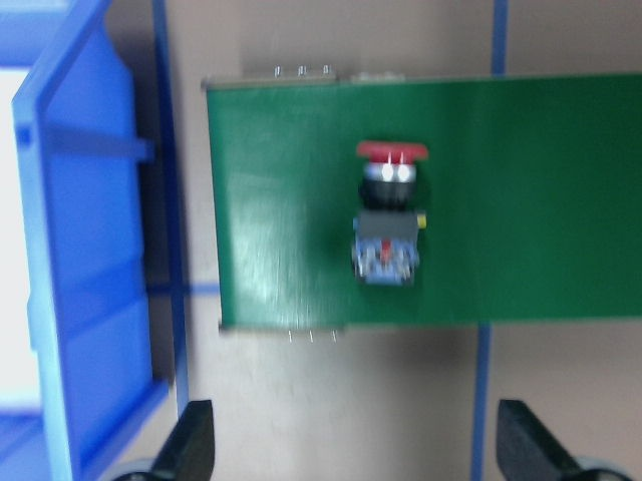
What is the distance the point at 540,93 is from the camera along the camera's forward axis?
0.882ft

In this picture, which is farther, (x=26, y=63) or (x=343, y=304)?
(x=26, y=63)

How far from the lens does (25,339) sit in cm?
34.1

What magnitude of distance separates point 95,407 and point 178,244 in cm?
12.9

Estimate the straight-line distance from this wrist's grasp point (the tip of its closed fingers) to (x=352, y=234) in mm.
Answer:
139

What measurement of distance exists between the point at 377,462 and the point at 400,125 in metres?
0.27

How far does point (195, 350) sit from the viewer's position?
1.225 ft

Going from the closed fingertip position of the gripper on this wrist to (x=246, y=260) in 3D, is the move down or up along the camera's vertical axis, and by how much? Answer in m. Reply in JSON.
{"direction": "up", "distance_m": 0.046}

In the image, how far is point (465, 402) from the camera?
14.63 inches

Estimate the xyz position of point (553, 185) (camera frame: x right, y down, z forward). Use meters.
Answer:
(0.137, -0.034, 0.278)

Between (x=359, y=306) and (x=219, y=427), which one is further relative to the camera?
(x=219, y=427)

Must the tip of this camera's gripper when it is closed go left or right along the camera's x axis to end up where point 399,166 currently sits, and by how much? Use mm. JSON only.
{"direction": "right", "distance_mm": 33}

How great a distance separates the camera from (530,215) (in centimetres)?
28.1

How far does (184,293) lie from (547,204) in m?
0.27

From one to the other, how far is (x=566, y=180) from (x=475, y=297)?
0.09 meters

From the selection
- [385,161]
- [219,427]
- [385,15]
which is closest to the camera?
[385,161]

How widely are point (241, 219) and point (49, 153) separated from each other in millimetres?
106

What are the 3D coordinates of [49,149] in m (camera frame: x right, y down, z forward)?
(-0.131, -0.044, 0.222)

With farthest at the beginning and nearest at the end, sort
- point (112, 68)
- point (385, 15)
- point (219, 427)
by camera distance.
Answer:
point (219, 427)
point (385, 15)
point (112, 68)

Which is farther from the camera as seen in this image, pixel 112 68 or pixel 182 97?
pixel 182 97

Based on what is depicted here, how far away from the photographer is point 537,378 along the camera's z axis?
1.201 feet

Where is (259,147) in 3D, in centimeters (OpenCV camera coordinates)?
(-3.8, -5.7, 27.8)

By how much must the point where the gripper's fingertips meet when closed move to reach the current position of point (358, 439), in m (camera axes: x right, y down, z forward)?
(0.016, 0.104, 0.220)

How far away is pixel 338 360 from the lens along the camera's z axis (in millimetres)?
370

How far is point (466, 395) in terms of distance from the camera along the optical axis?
371mm

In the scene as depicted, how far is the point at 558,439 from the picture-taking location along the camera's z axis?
1.225 ft

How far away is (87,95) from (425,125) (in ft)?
0.64
